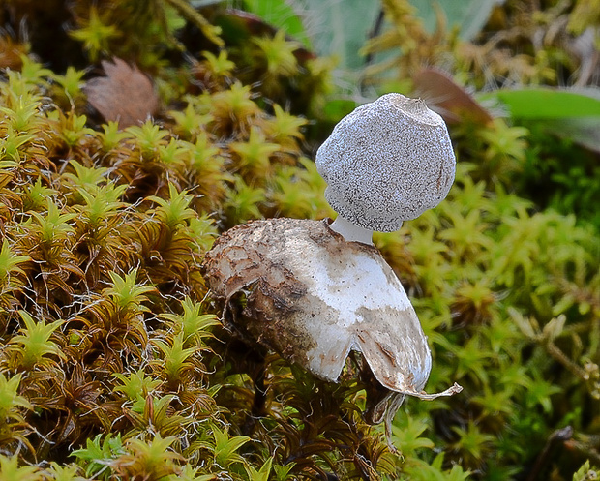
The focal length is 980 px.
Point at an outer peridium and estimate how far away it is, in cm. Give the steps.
Position in the image: (320, 300)
Edges: (220, 240), (431, 366)
Span in pixels = √((431 - 220)² + (366 - 240)²) = 246 px
Actual span ≈ 2.0 cm
Depth = focal length · actual span / span in pixels = 980 · 2.0 / 246 = 8.0 cm
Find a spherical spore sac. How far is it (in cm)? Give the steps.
Position in the image: (387, 163)
Edges: (333, 207), (441, 118)
Span in pixels = √((441 - 333)² + (207 - 118)²) = 140 px
Actual span ≈ 1.1 cm
Depth = focal length · actual span / span in pixels = 980 · 1.1 / 140 = 7.7 cm
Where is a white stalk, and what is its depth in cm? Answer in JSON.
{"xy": [351, 231], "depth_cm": 8.2}
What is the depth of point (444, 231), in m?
0.111
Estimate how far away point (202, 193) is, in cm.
9.3
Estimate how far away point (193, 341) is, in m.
0.078
